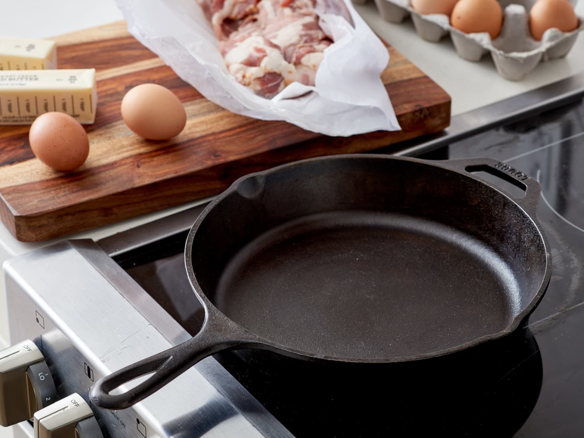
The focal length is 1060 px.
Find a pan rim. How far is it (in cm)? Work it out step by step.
Pixel: (380, 361)
Endpoints: (184, 259), (549, 273)
Apparent span = √((549 - 184)² + (273 - 259)²) = 365 px
Physical span ≈ 24.7 cm
Distance from the camera = focal length × physical span / apparent span = 1060 × 24.7 / 365 = 71.7 cm
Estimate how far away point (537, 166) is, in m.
0.979
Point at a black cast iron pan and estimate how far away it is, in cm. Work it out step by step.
Pixel: (356, 263)
Endpoints: (93, 389), (538, 228)
Apparent span = √((538 - 93)² + (389 - 228)²) = 473 px
Physical span ≈ 37.5 cm
Distance from the camera = focal length × physical span / apparent span = 1060 × 37.5 / 473 = 84.0 cm
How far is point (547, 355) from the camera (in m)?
0.772
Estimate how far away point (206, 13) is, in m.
1.157
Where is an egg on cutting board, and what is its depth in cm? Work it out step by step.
Pixel: (153, 112)
Endpoints: (123, 98), (184, 126)
Apparent span = √((184 - 123)² + (126 - 98)²) = 67 px
Physical span ≈ 6.1 cm
Distance from the camera = focal length × physical span / apparent span = 1060 × 6.1 / 67 = 96.5 cm
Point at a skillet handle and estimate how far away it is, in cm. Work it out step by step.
Pixel: (170, 363)
Endpoints: (92, 401), (242, 328)
Apparent span = √((242 - 92)² + (401 - 328)²) = 167 px
Physical span ≈ 10.3 cm
Distance from the camera = focal length × physical span / apparent span = 1060 × 10.3 / 167 = 65.4 cm
